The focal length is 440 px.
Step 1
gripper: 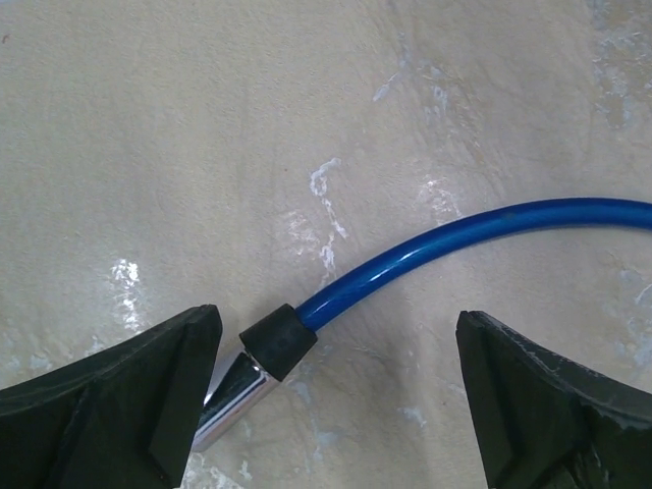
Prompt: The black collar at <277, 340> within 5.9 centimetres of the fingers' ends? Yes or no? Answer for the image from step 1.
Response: yes

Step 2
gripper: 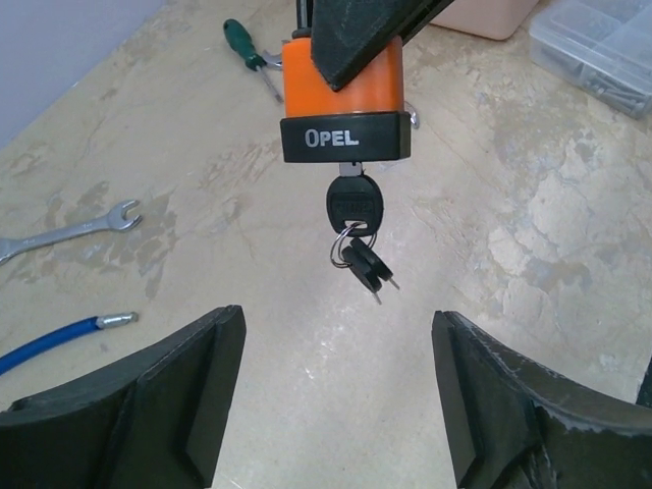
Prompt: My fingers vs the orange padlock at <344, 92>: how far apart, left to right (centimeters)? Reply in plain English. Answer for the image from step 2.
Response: Maybe 0.3 centimetres to the right.

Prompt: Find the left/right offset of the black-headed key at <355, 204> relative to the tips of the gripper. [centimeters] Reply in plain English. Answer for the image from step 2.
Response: Maybe 0.6 centimetres to the right.

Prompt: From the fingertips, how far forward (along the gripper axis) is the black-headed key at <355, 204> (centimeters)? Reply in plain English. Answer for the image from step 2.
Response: Around 3.5 centimetres to go.

